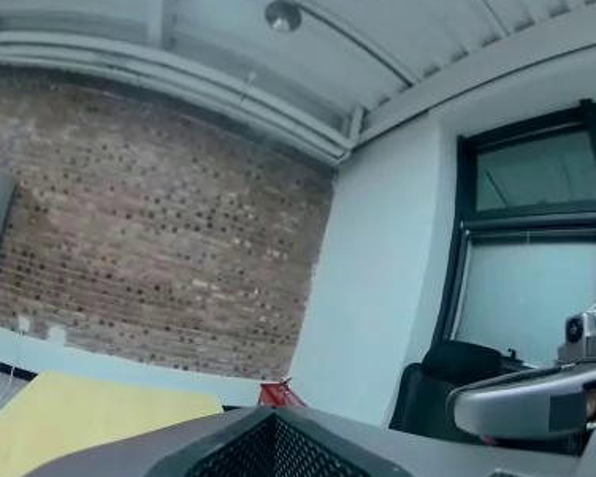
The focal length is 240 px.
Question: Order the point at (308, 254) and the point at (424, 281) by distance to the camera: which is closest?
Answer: The point at (424, 281).

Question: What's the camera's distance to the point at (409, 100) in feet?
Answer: Approx. 5.5 ft.

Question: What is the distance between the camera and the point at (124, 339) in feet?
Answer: Approx. 4.5 ft.

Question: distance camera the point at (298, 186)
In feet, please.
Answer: Approx. 7.3 ft.

